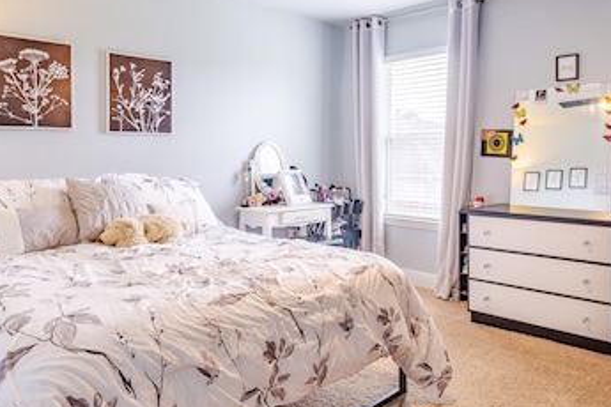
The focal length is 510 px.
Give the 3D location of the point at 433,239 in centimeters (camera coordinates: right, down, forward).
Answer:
(114, 32, 441)

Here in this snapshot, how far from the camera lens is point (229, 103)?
435 cm

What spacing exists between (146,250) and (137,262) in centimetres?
28

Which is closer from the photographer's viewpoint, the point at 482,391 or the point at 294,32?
the point at 482,391

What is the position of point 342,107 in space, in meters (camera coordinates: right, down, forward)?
(0.40, -0.97, 5.08)

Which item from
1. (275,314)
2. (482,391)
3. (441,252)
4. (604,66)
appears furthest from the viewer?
(441,252)

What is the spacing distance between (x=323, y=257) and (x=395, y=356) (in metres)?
0.55

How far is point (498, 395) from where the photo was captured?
2434mm

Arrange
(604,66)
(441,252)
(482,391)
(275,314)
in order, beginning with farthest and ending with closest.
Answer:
(441,252), (604,66), (482,391), (275,314)

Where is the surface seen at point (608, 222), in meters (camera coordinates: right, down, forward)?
(1.77, 0.11, 2.74)

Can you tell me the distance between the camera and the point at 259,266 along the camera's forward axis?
2.22 meters

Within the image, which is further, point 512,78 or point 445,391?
point 512,78

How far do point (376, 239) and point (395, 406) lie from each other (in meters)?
2.41

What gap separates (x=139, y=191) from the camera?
329cm

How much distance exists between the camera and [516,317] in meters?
3.24

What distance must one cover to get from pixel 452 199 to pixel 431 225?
45 cm

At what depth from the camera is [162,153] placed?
402 centimetres

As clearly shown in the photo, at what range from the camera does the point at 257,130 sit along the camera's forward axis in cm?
455

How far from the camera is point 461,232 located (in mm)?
3829

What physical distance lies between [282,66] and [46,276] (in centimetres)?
300

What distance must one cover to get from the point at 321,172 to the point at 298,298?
319 cm

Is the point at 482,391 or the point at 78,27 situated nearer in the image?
the point at 482,391

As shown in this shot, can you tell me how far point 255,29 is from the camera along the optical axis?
4440 millimetres
